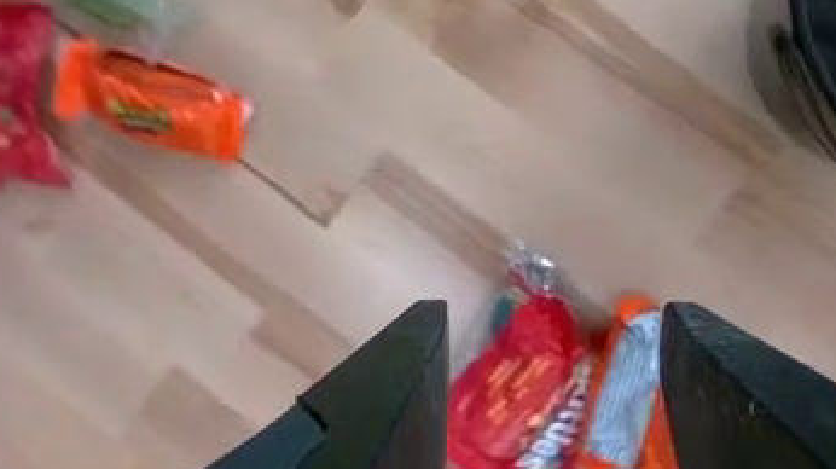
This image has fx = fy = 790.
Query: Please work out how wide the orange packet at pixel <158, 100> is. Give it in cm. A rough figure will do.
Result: approx. 3 centimeters
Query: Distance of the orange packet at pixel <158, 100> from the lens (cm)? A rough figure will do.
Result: approx. 32 centimeters
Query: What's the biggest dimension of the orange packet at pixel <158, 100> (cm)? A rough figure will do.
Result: approx. 8 centimeters
